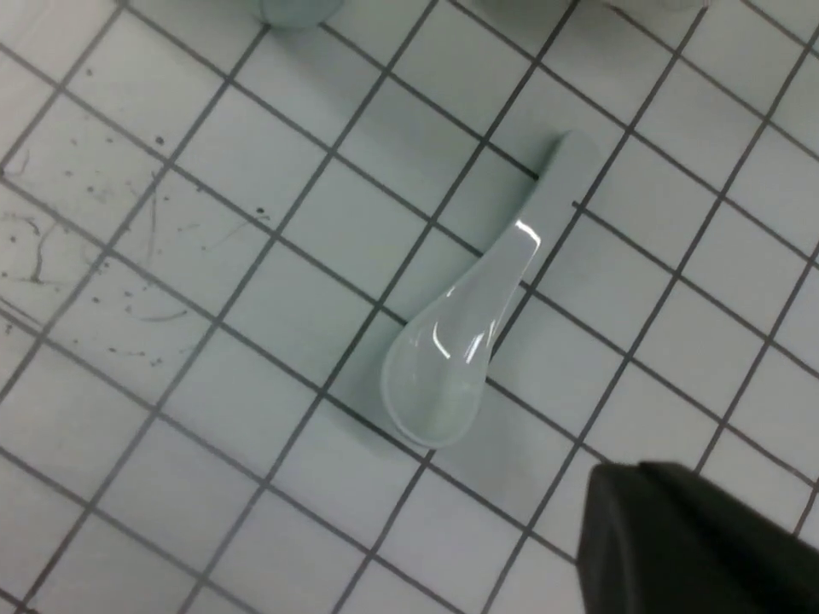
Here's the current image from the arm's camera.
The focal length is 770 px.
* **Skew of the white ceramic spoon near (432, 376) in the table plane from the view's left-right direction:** 62 deg
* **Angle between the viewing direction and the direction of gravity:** 15 deg
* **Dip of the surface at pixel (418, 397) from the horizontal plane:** 5 deg
